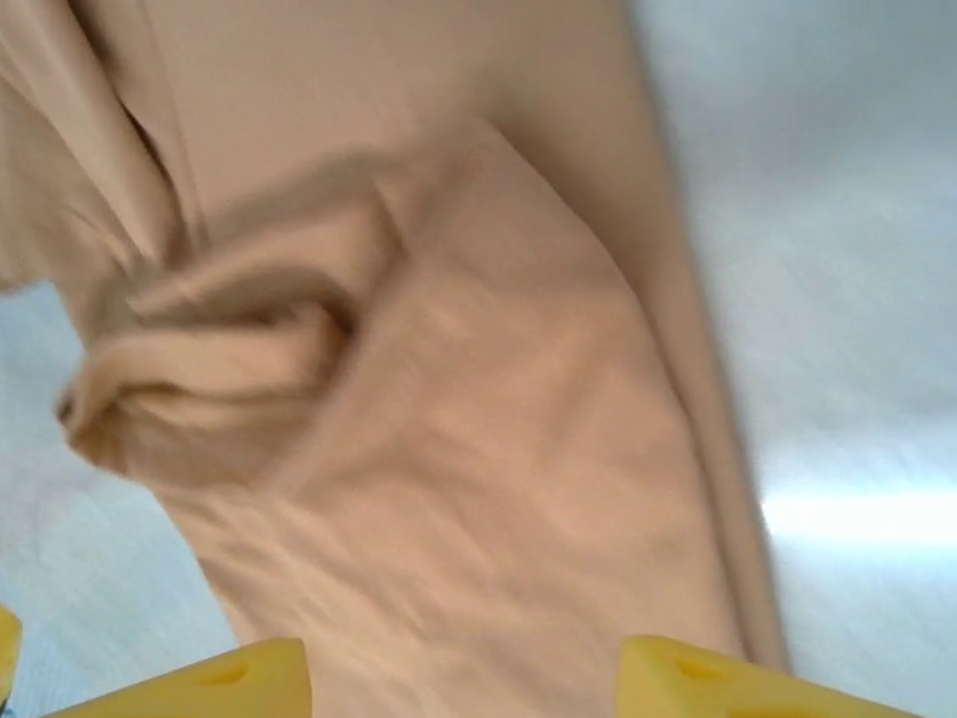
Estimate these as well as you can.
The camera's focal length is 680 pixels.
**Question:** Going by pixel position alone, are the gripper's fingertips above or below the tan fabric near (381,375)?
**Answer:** below

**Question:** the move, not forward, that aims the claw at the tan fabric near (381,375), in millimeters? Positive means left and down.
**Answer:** (18, -11)

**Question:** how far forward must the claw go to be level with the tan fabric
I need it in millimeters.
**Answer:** 79

